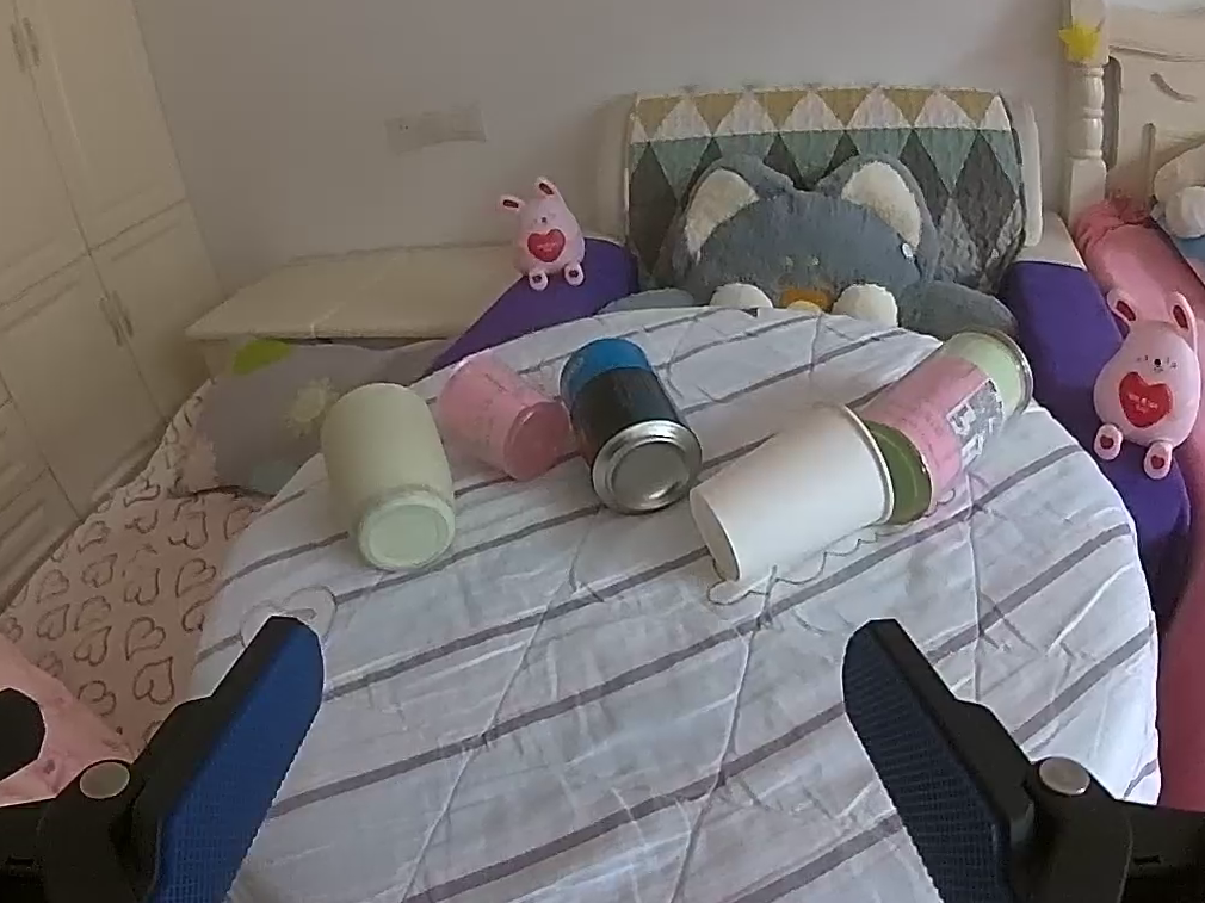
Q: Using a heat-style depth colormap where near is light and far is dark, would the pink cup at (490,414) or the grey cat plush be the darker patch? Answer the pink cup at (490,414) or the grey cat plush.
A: the grey cat plush
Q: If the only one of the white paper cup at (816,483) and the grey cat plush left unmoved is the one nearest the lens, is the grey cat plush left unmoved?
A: no
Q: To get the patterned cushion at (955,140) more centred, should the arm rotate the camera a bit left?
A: no
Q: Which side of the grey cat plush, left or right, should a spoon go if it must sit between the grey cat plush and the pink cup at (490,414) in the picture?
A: left
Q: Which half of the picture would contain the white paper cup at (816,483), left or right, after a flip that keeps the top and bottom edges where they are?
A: left
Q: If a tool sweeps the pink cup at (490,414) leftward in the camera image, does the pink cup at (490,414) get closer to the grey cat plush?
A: no
